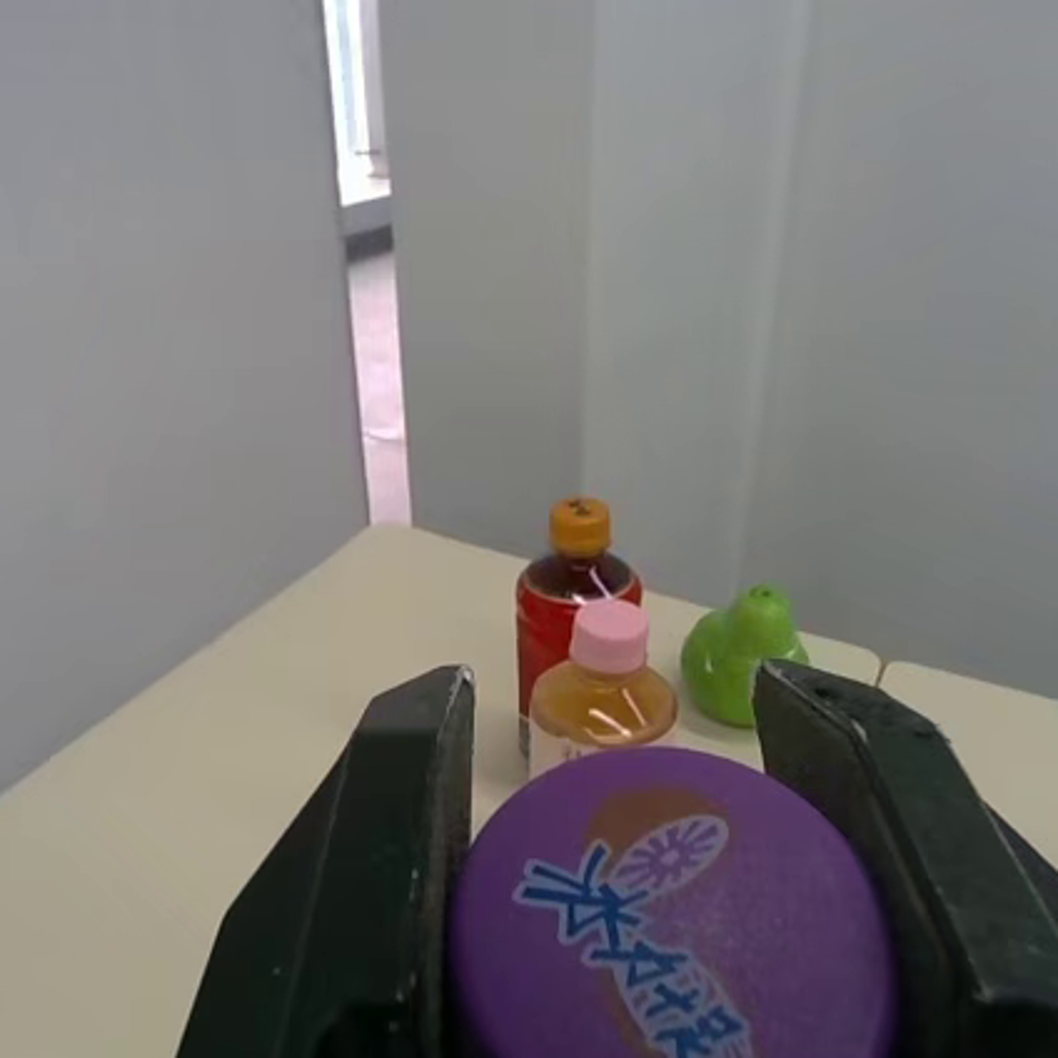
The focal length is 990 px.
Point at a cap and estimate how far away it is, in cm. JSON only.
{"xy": [669, 946], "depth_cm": 6.5}
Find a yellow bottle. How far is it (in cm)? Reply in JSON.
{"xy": [605, 699], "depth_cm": 41.1}
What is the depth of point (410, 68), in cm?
77.3
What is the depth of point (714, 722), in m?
0.540
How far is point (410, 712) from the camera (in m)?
0.082
